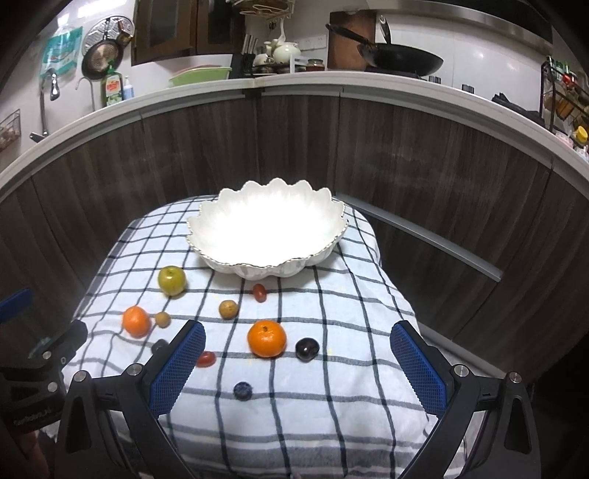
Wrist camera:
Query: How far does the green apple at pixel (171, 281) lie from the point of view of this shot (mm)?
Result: 304 mm.
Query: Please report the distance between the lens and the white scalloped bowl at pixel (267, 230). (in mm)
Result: 450 mm.
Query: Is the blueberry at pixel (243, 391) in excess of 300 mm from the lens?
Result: No.
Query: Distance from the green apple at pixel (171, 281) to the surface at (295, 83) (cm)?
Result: 65 cm.
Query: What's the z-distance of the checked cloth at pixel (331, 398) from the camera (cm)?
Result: 21 cm.
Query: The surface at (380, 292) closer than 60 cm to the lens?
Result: Yes.
